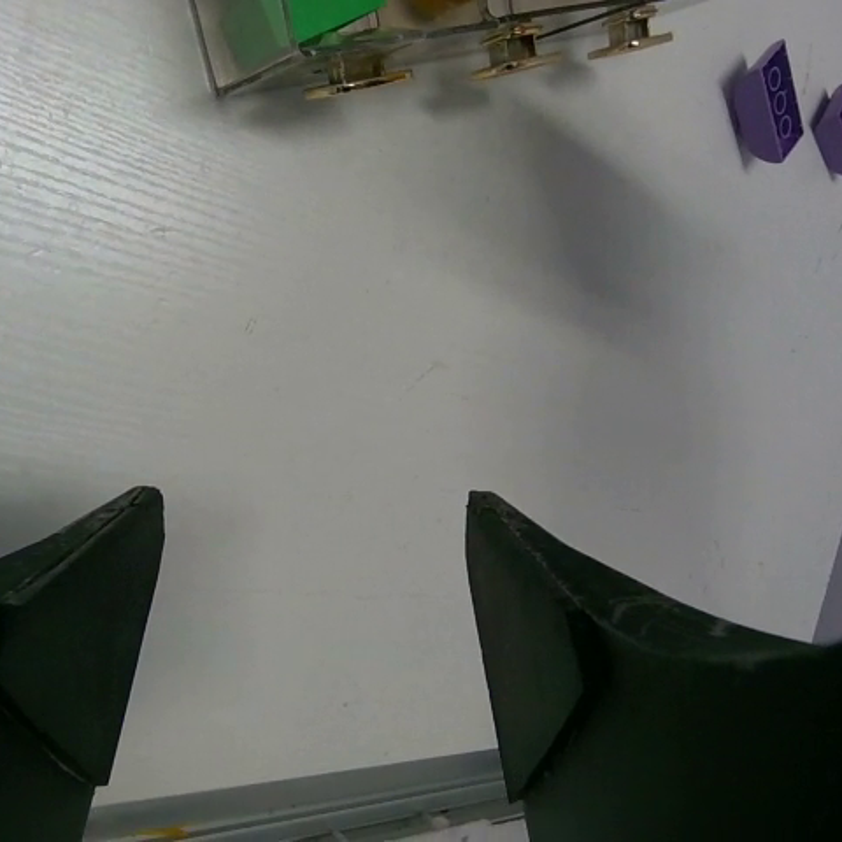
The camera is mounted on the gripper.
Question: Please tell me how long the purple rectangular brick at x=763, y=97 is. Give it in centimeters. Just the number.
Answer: 6

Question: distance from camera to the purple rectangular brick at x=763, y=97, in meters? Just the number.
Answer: 0.41

